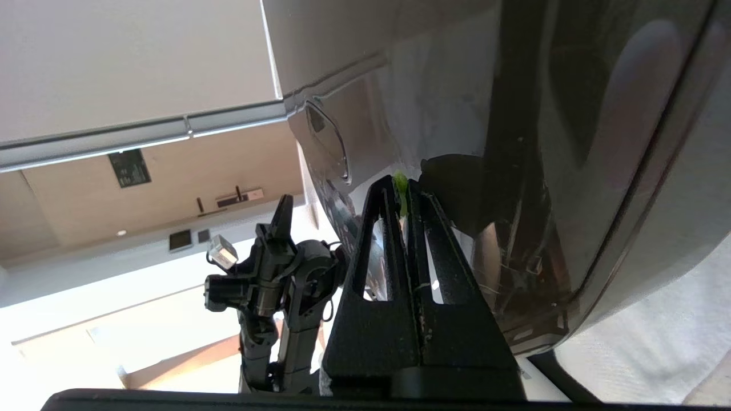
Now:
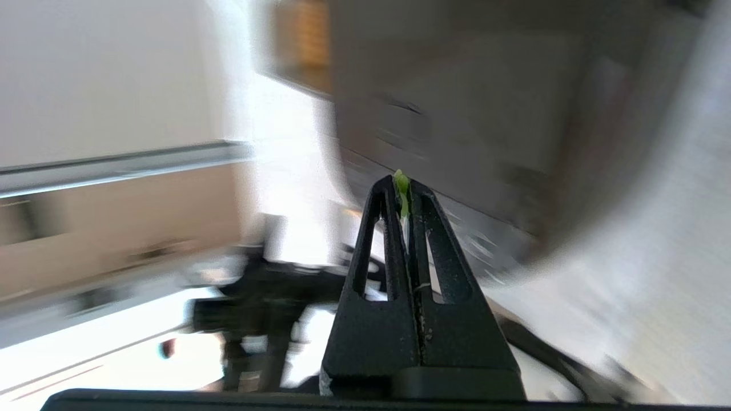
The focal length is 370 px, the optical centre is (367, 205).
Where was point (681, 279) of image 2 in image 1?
out of view
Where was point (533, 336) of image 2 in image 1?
[561, 373]
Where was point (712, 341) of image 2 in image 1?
out of view
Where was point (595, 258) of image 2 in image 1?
[646, 310]
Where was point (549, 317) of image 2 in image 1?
[579, 361]
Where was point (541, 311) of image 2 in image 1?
[571, 352]
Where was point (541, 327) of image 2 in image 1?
[569, 369]
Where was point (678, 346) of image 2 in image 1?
out of view
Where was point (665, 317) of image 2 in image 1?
out of view
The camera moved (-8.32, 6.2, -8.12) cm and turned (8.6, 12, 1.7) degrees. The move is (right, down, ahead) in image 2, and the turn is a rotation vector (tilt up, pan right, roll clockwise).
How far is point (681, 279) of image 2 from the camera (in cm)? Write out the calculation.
In image 1: out of view, so can't triangulate
Depth ≈ 32.5 cm
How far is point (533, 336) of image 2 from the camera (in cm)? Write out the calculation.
In image 1: (561, 373)
Lens distortion: small
Without the rotation = (561, 373) rotated by (-8.6, -12, -1.7) degrees = (487, 422)
Parallax in y = 422 − 336 = 86 px
Pixels from centre = 422 − 205 = 217 px
Depth = (focal length × move down − pixels from centre × move ahead) / parallax = (370 × 6.2 − 217 × (-8.12)) / 86 = (2294 − (-1762.04)) / 86 = 4056.04 / 86 = 47.2 cm
